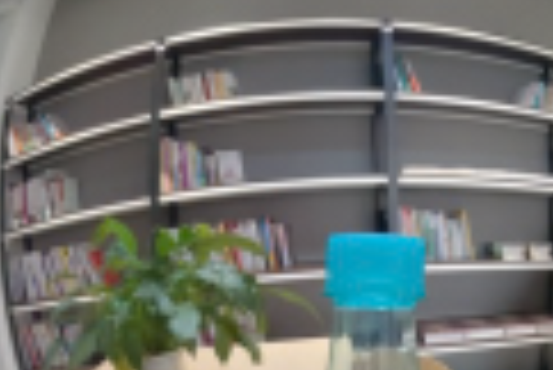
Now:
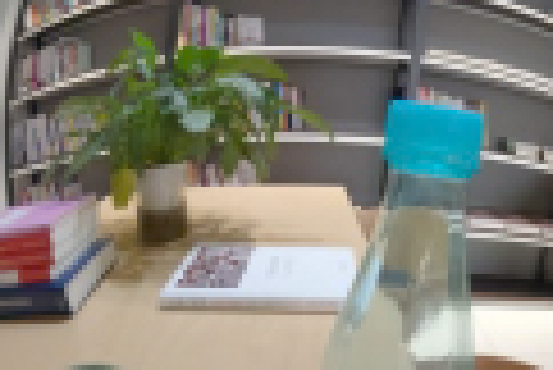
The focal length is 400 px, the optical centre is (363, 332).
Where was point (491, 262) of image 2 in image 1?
[495, 368]
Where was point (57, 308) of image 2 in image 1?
out of view
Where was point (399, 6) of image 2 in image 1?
[370, 123]
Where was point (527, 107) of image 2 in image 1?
[507, 206]
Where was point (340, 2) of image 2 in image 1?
[312, 127]
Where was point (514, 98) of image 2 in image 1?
[492, 199]
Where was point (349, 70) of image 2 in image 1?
[331, 199]
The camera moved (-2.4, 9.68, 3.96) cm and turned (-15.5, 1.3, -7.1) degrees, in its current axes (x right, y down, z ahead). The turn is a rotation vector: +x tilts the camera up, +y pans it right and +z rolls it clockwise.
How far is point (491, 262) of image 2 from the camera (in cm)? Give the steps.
In image 1: (495, 368)
Lens distortion: too large to triangulate
Estimated depth ≈ 239.0 cm
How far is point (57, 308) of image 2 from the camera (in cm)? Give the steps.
In image 1: out of view, so can't triangulate
Estimated depth ≈ 38.2 cm
